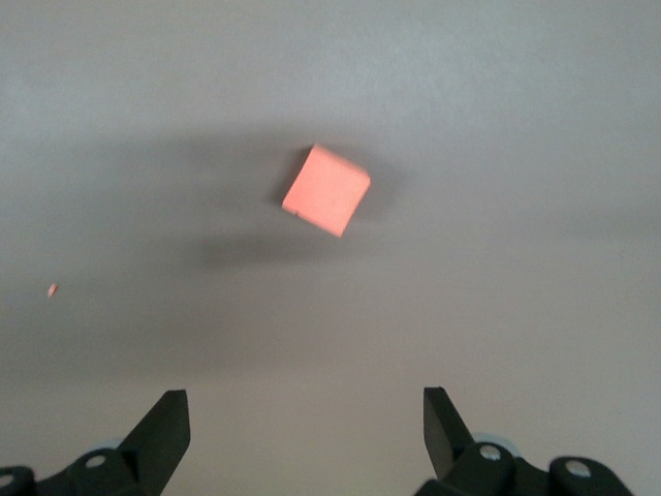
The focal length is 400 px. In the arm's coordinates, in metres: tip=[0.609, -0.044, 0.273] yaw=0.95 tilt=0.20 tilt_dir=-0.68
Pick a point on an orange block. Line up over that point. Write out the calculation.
Orange block: at (328, 188)
Going straight down, the gripper lands at: (323, 223)
Error right in the image ≈ 0.008 m
Error up in the image ≈ 0.047 m
Image right, in the arm's axes = (cos(yaw), sin(yaw)) = (cos(0.95), sin(0.95)) = (0.582, 0.813)
Image up, in the arm's axes = (-sin(yaw), cos(yaw)) = (-0.813, 0.582)
Move = error right · image right + error up · image up = 0.008 · (0.582, 0.813) + 0.047 · (-0.813, 0.582) = (-0.034, 0.034) m
Target = tip + move = (0.609, -0.044) + (-0.034, 0.034) = (0.575, -0.010) m
Length of the move = √((-0.034)² + 0.034²) = 0.048 m
Already lined up (within 0.02 m)? 0.048 ≥ 0.02, so no
